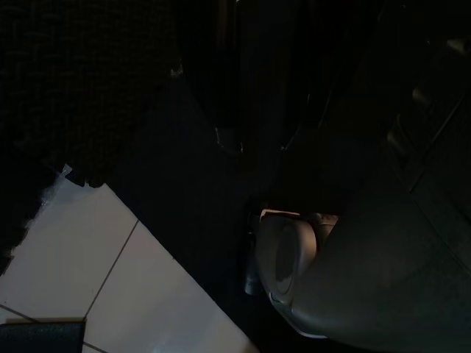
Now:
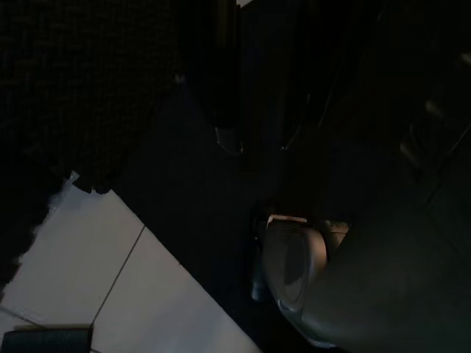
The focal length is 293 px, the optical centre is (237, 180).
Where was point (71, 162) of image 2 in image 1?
[64, 155]
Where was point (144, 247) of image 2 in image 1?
[138, 241]
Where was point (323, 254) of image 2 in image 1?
[313, 246]
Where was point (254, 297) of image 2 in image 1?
[247, 291]
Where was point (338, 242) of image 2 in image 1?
[327, 233]
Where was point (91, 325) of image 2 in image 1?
[84, 318]
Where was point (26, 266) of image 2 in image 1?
[18, 260]
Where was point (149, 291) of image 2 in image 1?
[142, 285]
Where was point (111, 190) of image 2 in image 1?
[105, 184]
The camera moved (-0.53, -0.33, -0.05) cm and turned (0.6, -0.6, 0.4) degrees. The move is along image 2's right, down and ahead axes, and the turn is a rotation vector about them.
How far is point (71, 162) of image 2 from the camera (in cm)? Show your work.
Match in image 1: (64, 155)
Lens distortion: small
Without the rotation = (64, 155) rotated by (-0.6, 0.6, -0.4) degrees = (68, 159)
Disparity in x = 68 - 71 = -3 px, too small to triangulate
Estimated depth ≈ 46.7 cm
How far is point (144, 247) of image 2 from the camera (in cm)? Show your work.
Match in image 1: (138, 241)
Lens distortion: small
Without the rotation = (138, 241) rotated by (-0.6, 0.6, -0.4) degrees = (142, 245)
Disparity in x = 142 - 144 = -2 px, too small to triangulate
Estimated depth ≈ 53.7 cm
